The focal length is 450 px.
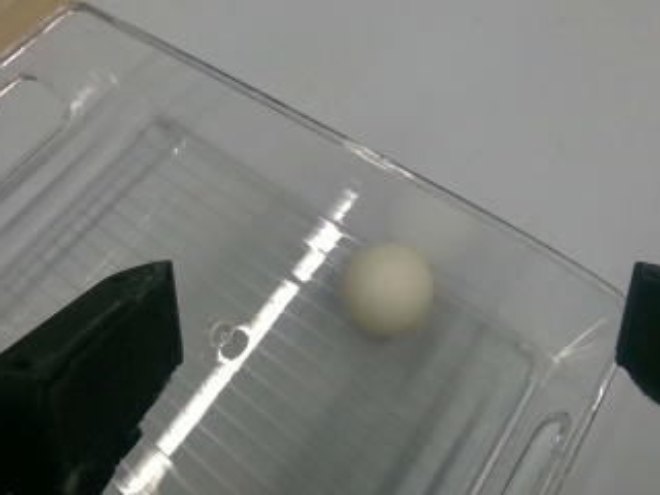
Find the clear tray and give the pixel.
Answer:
(48, 135)

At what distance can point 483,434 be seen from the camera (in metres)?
0.191

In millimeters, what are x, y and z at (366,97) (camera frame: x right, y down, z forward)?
(22, -89, 267)

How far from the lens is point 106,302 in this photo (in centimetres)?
7.2

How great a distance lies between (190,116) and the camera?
0.279 m

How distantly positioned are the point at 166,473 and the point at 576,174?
0.817 ft

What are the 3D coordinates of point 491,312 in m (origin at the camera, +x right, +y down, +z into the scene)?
(0.078, 0.031, 0.210)

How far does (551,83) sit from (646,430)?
0.620ft

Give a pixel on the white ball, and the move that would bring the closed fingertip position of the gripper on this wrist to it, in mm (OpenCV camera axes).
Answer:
(390, 289), offset (9, 10, 75)

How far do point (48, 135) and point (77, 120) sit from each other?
0.019 metres

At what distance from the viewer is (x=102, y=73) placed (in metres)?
0.302

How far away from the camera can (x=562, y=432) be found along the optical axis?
18.7 centimetres

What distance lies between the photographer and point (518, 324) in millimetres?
206

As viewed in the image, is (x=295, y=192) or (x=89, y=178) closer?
(x=295, y=192)

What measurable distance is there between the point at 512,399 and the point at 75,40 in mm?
352

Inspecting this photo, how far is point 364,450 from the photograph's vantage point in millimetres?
195

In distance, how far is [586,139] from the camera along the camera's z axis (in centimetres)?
23.7

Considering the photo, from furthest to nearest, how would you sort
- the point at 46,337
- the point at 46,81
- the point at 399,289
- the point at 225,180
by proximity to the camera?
the point at 46,81 → the point at 225,180 → the point at 399,289 → the point at 46,337

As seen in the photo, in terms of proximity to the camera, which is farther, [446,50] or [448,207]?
[446,50]
